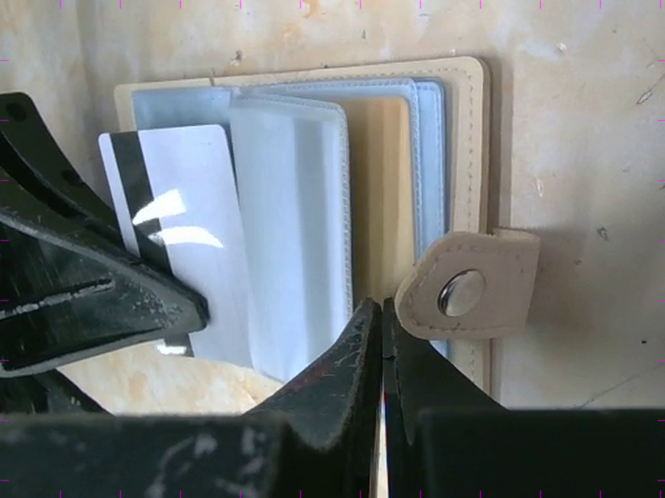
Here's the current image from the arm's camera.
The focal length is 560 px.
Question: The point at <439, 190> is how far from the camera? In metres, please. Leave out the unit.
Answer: 0.134

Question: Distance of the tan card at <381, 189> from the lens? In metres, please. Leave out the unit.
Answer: 0.143

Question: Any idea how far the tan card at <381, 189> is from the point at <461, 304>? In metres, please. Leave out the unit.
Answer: 0.039

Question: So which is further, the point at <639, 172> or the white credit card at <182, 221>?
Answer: white credit card at <182, 221>

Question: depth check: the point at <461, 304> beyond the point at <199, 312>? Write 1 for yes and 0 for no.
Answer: 0

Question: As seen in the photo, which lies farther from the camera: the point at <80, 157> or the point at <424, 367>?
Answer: point at <80, 157>

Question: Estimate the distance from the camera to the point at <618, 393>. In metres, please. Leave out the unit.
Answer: 0.119

